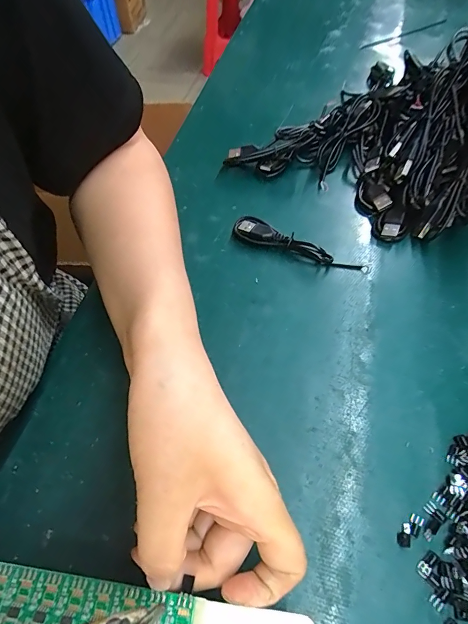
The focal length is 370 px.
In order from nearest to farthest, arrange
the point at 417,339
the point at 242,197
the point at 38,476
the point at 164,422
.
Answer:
the point at 164,422, the point at 38,476, the point at 417,339, the point at 242,197

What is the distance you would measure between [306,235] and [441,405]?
0.530 ft

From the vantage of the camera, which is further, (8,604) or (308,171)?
(308,171)

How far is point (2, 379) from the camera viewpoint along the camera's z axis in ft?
0.565

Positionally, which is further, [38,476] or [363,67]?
[363,67]

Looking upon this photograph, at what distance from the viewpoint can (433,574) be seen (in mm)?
181

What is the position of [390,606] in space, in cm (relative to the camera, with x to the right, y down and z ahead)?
(7.9, 15.0, 17.3)

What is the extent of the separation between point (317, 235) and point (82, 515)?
269 mm

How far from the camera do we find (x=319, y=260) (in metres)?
0.308

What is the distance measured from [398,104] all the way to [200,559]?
43.4 centimetres

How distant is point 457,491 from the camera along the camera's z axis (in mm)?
203

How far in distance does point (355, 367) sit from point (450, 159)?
0.199m

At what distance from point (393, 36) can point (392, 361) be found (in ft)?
1.698

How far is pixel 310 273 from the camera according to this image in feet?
1.010

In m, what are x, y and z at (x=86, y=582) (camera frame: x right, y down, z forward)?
(-0.067, 0.123, 0.149)

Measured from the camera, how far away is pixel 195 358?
0.541 ft

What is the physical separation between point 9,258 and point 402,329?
0.254 metres

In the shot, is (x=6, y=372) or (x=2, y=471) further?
(x=2, y=471)

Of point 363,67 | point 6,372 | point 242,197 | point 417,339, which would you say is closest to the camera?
point 6,372

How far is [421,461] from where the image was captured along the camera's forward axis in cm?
21.8

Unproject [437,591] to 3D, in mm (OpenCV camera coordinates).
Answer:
(103, 143, 177)

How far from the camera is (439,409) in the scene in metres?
0.239

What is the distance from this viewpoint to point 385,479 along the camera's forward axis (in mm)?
211
